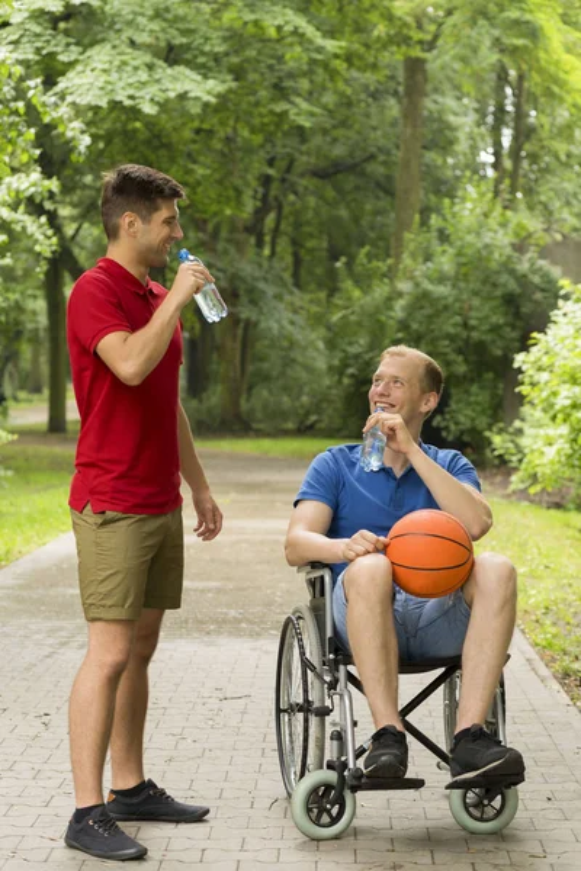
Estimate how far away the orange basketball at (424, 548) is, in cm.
481.2
